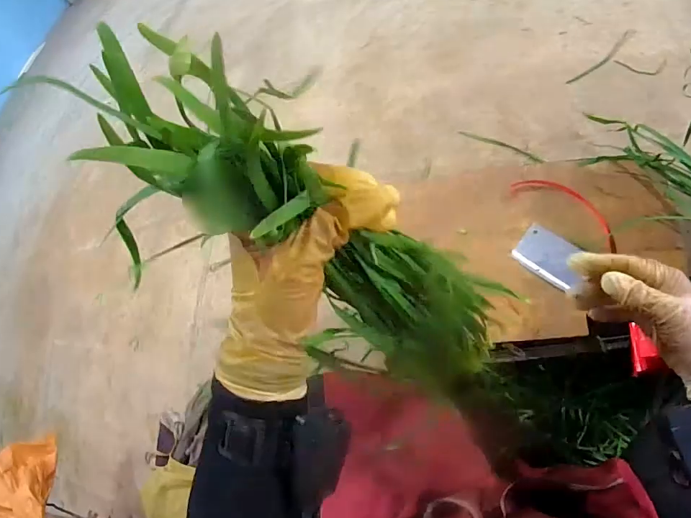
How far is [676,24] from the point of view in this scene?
985 mm

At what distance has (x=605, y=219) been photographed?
23.26 inches

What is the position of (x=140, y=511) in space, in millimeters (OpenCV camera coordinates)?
(-650, 693, 1048)

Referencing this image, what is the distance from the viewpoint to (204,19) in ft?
6.58

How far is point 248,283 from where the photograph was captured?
26.4 centimetres

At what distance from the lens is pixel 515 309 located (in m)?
0.60

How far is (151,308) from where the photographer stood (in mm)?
1278

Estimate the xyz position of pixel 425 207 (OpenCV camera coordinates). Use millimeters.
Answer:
(139, -91, 766)

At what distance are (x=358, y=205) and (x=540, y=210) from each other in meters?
0.49

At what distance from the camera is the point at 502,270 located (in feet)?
2.10

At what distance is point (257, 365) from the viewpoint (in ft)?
0.88

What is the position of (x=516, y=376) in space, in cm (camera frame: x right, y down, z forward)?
(27.6, 19.3, 66.9)

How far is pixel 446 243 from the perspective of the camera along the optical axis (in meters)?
0.71
